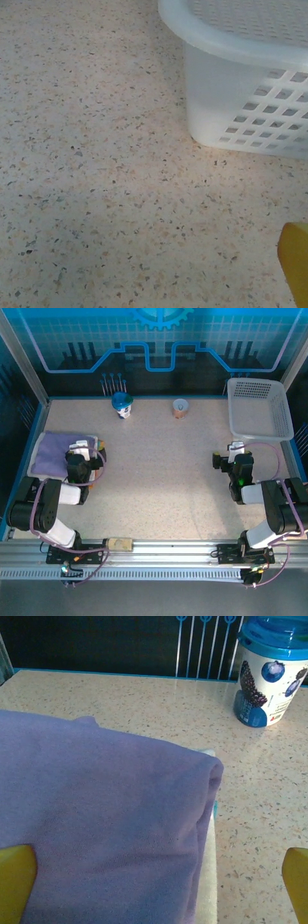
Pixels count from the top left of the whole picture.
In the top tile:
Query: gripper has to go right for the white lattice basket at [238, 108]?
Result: Yep
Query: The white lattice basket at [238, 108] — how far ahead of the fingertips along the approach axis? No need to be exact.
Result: About 3 inches.
